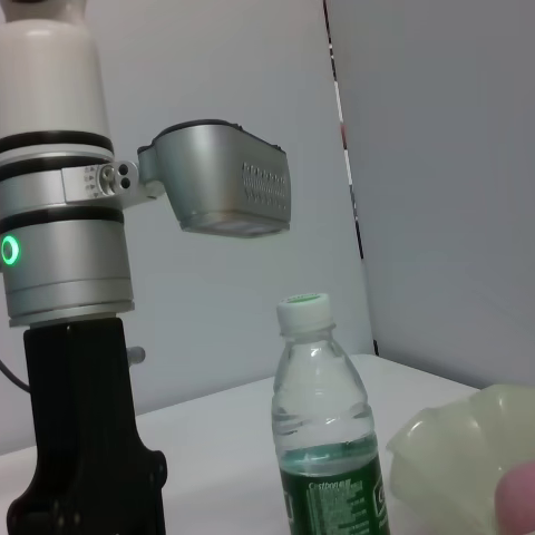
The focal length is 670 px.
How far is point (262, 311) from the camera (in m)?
0.87
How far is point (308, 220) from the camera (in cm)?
88.0
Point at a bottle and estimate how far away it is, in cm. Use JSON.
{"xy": [322, 418], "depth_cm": 37.3}
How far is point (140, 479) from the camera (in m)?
0.33
